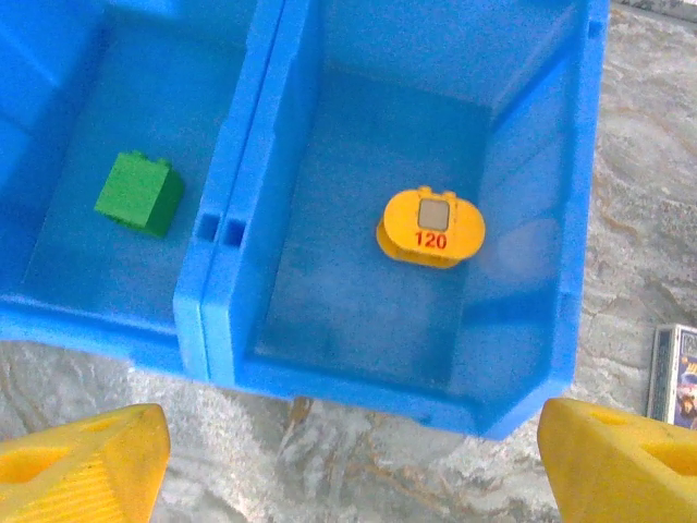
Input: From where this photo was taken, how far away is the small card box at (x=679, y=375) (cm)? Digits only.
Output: 27.3
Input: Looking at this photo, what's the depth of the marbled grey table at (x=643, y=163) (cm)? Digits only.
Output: 32.0
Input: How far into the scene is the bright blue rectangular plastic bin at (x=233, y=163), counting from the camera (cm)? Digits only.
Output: 17.5
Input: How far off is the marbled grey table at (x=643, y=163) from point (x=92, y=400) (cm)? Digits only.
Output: 41.7
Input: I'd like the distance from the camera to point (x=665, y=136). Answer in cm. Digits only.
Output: 32.6
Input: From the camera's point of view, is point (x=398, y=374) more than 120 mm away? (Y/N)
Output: Y
